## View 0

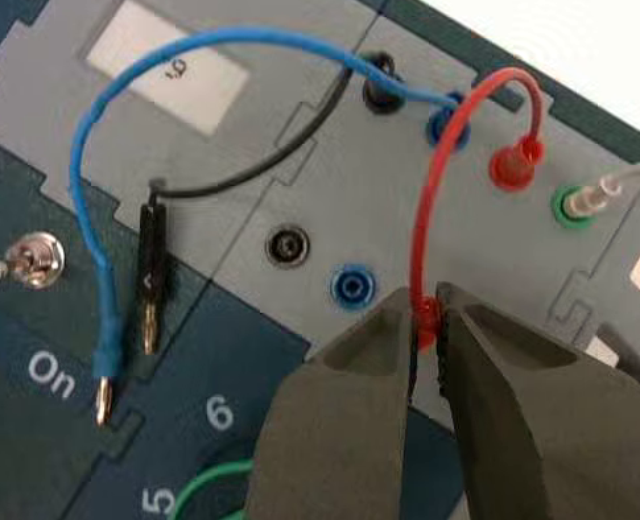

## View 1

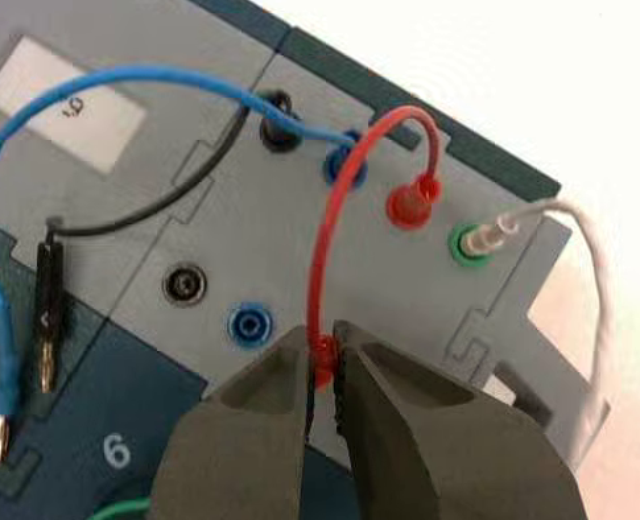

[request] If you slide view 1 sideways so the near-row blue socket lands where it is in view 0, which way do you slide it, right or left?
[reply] Right.
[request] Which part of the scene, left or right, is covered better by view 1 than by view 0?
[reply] Right.
